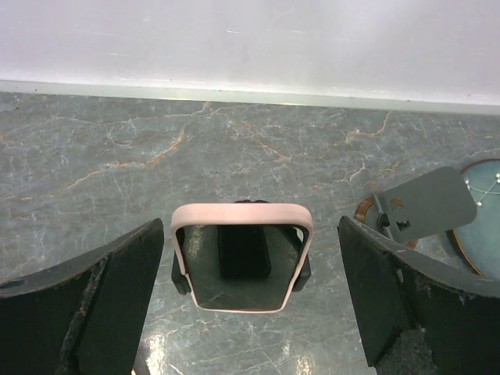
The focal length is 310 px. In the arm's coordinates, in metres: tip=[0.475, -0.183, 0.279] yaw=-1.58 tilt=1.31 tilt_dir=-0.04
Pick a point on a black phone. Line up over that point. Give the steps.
Black phone: at (244, 254)
Where the gripper would land: (251, 227)
Error right in the image ≈ -0.001 m
Error up in the image ≈ -0.005 m
Image right, in the arm's axes = (cos(yaw), sin(yaw)) = (cos(-1.58), sin(-1.58)) = (-0.009, -1.000)
Image up, in the arm's axes = (-sin(yaw), cos(yaw)) = (1.000, -0.009)
Move = error right × image right + error up × image up = -0.001 × (-0.009, -1.000) + (-0.005) × (1.000, -0.009) = (-0.005, 0.001) m
Goal = tip + move = (0.475, -0.183) + (-0.005, 0.001) = (0.470, -0.182) m
Length of the move = √((-0.005)² + 0.001²) = 0.005 m
Already lined up (within 0.02 m)? 0.005 < 0.02, so yes
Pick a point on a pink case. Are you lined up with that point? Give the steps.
Pink case: at (197, 214)
Where the gripper would land: (251, 227)
Error right in the image ≈ -0.027 m
Error up in the image ≈ 0.006 m
Image right, in the arm's axes = (cos(yaw), sin(yaw)) = (cos(-1.58), sin(-1.58)) = (-0.009, -1.000)
Image up, in the arm's axes = (-sin(yaw), cos(yaw)) = (1.000, -0.009)
Move = error right × image right + error up × image up = -0.027 × (-0.009, -1.000) + 0.006 × (1.000, -0.009) = (0.006, 0.027) m
Goal = tip + move = (0.475, -0.183) + (0.006, 0.027) = (0.481, -0.156) m
Length of the move = √(0.006² + 0.027²) = 0.028 m
Lined up (within 0.02 m)? 0.028 ≥ 0.02, so no
